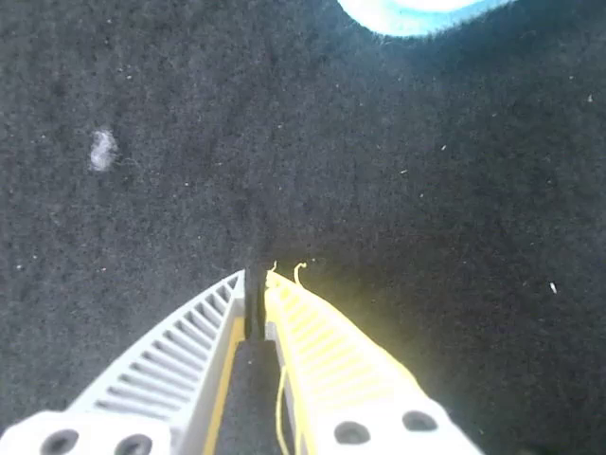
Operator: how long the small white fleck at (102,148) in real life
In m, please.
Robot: Roughly 0.015 m at its longest.
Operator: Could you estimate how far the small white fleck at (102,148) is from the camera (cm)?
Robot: The small white fleck at (102,148) sits about 15.2 cm away.
